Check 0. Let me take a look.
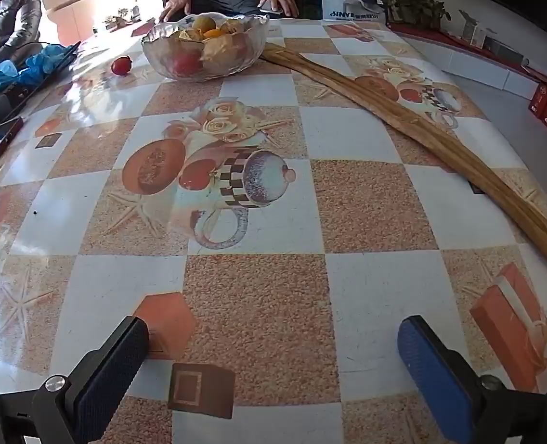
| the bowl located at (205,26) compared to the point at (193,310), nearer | The point at (193,310). |
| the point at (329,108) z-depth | 21.4 centimeters. |
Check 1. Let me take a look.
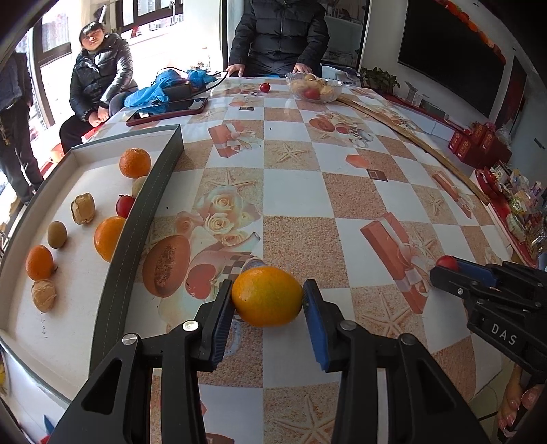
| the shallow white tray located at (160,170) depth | 17.7 centimeters. |
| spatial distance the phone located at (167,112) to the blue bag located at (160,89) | 10.7 centimeters. |
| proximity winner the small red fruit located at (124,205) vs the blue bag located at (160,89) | The small red fruit. |
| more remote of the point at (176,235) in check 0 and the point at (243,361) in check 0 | The point at (176,235) in check 0. |
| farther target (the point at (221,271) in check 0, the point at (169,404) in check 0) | The point at (221,271) in check 0. |
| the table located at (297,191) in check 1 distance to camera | 19.7 centimeters. |
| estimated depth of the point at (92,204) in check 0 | 15.3 centimeters. |
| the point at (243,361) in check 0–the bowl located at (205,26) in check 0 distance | 29.5 centimeters. |
